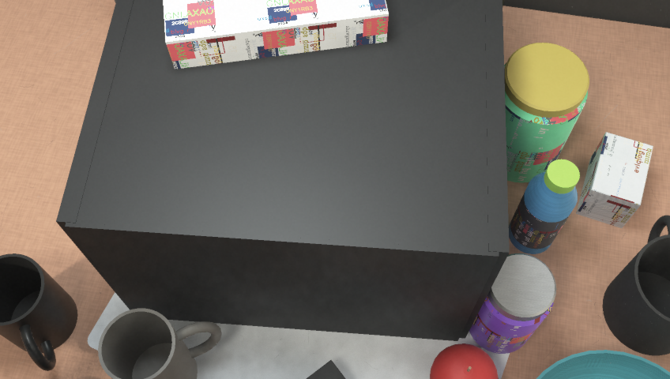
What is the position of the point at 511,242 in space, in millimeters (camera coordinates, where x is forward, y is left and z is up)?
(815, -193, -57)

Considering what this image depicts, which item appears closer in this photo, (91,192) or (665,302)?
(91,192)

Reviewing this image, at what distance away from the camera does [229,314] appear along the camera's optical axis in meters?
0.747

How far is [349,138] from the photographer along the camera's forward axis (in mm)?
607

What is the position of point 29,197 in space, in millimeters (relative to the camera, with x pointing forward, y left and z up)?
(849, 347, -9)

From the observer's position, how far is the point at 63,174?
0.861 metres

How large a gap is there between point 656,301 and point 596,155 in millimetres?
167

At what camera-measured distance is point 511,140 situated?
776 mm

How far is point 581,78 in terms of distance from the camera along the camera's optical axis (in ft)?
2.401

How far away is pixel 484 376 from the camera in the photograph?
693mm

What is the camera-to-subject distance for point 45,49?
3.097 ft

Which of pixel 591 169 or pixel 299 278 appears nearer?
pixel 299 278

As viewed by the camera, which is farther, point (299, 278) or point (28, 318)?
point (28, 318)

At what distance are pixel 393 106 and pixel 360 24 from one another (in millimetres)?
75

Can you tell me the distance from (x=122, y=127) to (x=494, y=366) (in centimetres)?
40.4

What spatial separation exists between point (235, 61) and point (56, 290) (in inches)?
11.56

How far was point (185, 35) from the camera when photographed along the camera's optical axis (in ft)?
1.998
